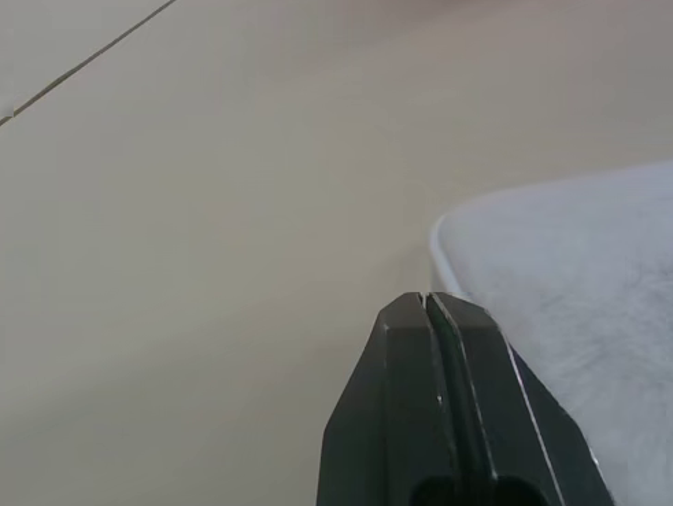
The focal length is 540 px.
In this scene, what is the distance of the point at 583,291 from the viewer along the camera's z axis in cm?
9.5

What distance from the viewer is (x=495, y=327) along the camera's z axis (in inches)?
2.91

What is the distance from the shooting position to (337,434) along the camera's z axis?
0.198 feet

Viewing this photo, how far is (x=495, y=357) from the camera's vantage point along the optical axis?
69 mm

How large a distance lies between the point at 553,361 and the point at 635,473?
2.0cm

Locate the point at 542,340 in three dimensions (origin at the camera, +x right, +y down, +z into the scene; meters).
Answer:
(0.034, 0.015, 0.088)

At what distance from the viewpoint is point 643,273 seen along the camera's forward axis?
97mm

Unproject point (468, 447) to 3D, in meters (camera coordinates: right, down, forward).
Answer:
(0.015, 0.022, 0.060)

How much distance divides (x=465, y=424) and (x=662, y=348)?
1.81 inches

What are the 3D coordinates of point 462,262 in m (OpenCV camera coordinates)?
(0.024, 0.002, 0.100)

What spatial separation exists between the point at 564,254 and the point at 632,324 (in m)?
0.018

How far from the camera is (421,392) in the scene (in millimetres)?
64

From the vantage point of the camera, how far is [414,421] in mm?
61

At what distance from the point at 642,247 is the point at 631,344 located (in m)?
0.024

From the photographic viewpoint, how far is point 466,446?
0.060 m

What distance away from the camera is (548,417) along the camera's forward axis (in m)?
0.061
